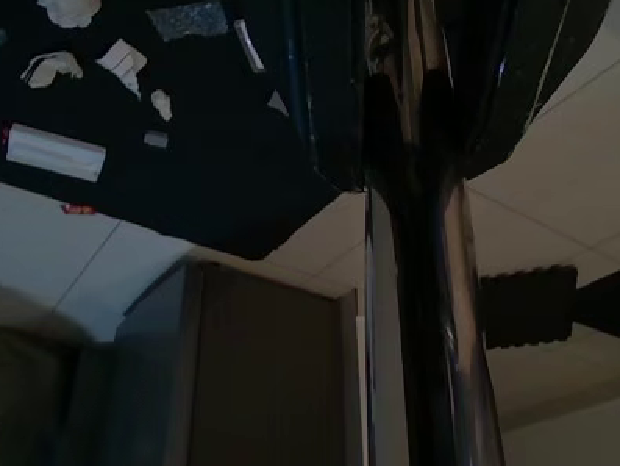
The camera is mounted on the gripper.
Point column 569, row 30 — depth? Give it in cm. Roughly 6.8 centimetres from the viewpoint.
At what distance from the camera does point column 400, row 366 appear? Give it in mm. Depth: 81 millimetres.
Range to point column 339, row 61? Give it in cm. Close to 7.1 centimetres.
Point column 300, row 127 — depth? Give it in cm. 8.3 centimetres.
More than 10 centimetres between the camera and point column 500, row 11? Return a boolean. false
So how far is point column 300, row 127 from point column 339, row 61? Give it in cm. Looks like 1.3 centimetres.
